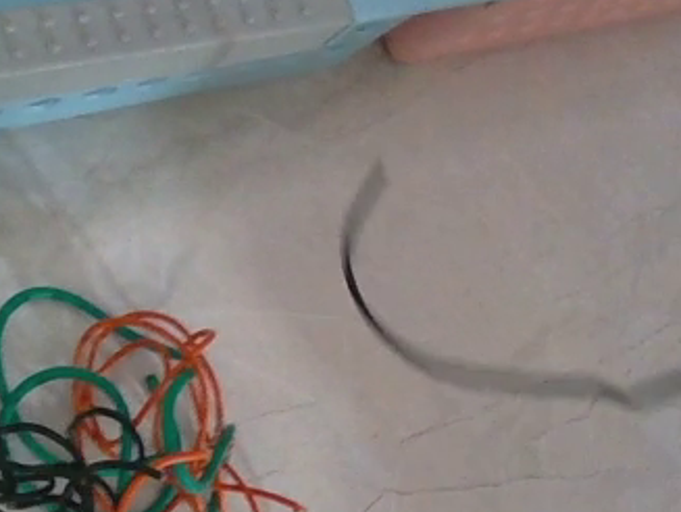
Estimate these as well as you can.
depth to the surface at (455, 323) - 276 mm
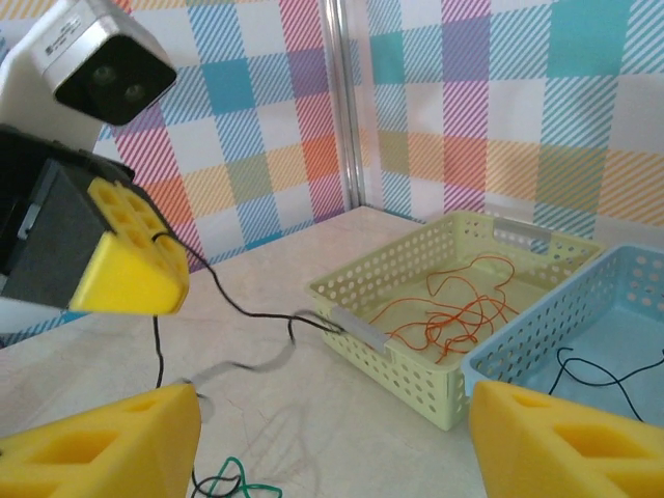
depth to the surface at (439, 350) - 456 mm
